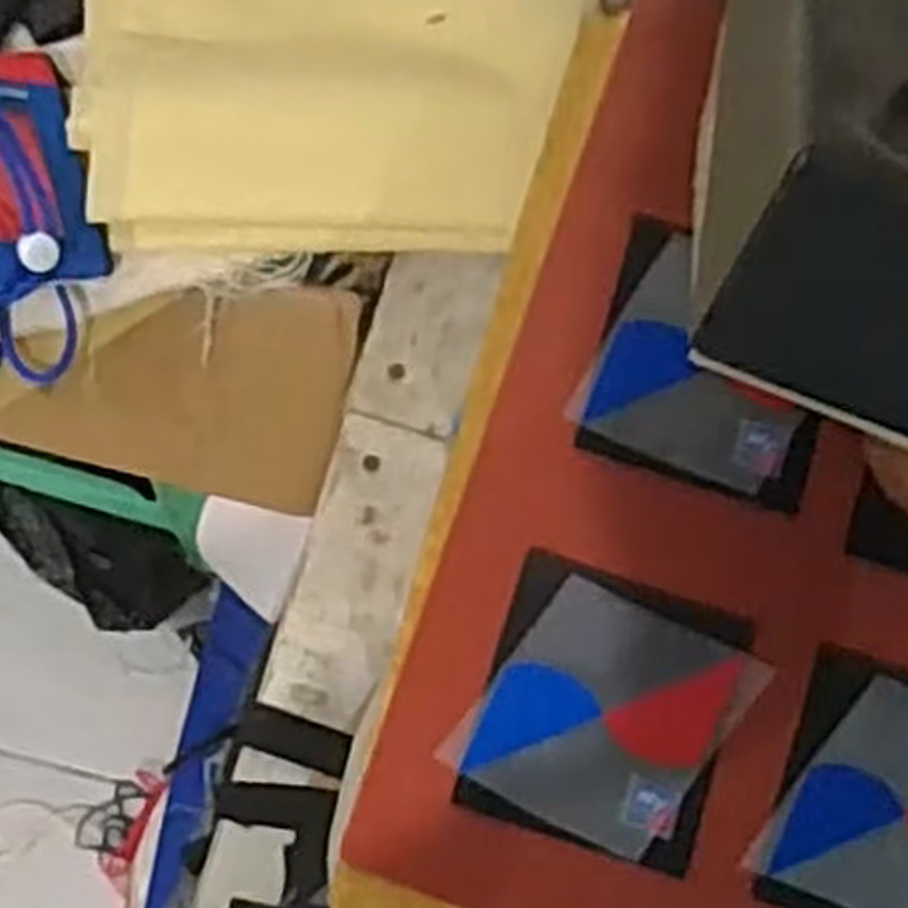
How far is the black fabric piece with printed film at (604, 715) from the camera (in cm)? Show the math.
Edge pixels: (659, 593), (551, 836)
True size ≈ 9.8 cm
Size in the image = √((659 - 551)² + (836 - 593)²) = 266 px
Focal length ≈ 1360 px
Distance = focal length × true size / size in the image = 1360 × 9.8 / 266 = 50.1 cm
